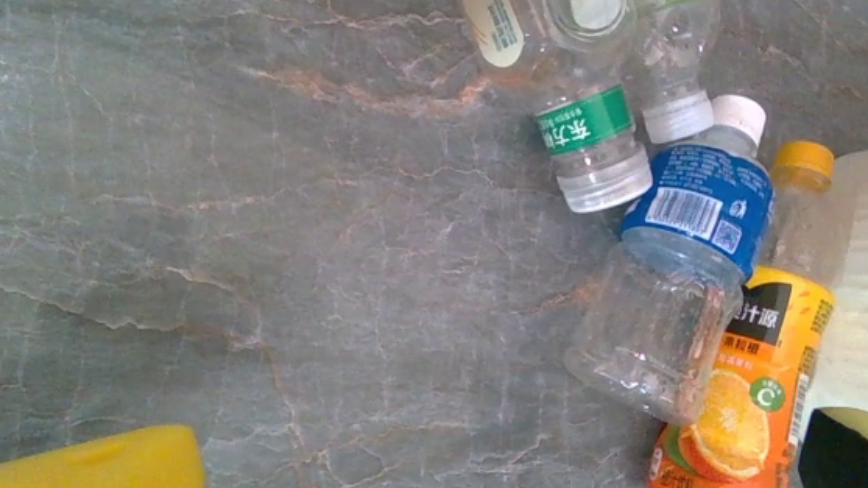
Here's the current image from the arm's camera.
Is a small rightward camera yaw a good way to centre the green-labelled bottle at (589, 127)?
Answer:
yes
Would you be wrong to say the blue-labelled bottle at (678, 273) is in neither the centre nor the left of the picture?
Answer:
no
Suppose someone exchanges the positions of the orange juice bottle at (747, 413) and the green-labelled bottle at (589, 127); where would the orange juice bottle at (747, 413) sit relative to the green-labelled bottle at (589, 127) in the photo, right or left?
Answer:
left
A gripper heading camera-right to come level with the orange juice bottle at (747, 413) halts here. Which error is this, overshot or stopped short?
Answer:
stopped short
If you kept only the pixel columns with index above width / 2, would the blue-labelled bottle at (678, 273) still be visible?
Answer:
yes
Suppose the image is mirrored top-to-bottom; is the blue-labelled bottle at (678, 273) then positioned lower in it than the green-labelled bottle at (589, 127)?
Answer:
no
